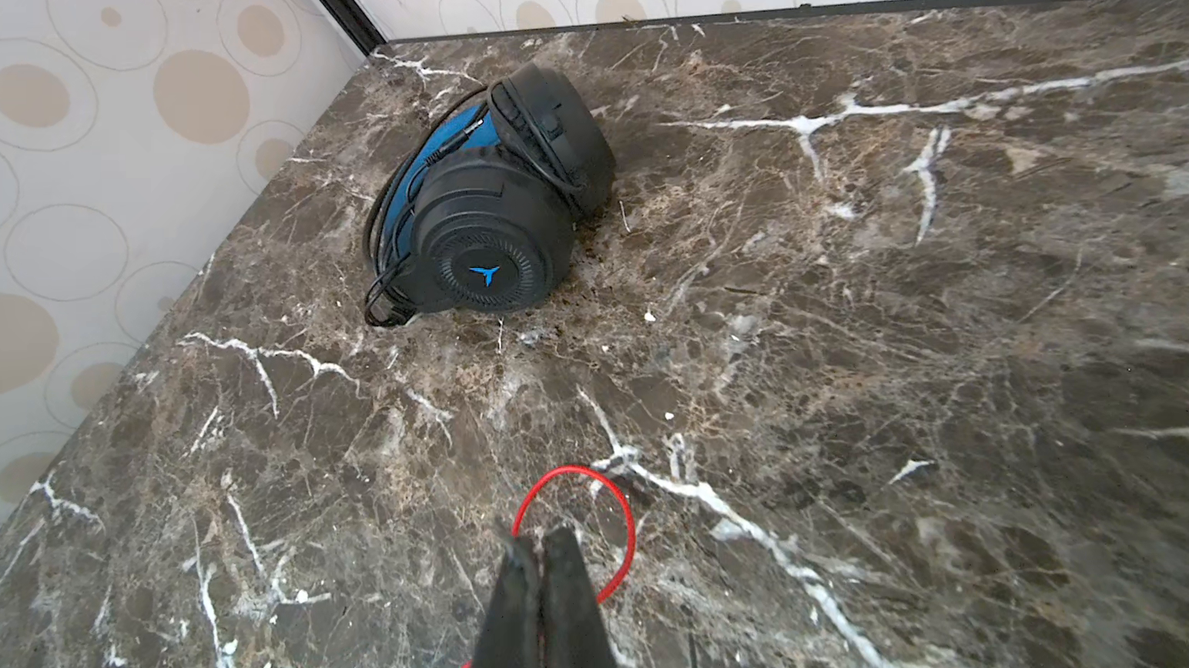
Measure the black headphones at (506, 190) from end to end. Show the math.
Physical span ≈ 19.8 cm
Opposite edges: (397, 324), (582, 99)
Span in pixels = √((582 − 397)² + (324 − 99)²) = 291 px
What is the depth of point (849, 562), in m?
0.204
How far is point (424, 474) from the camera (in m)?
0.320
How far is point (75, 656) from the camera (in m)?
0.385
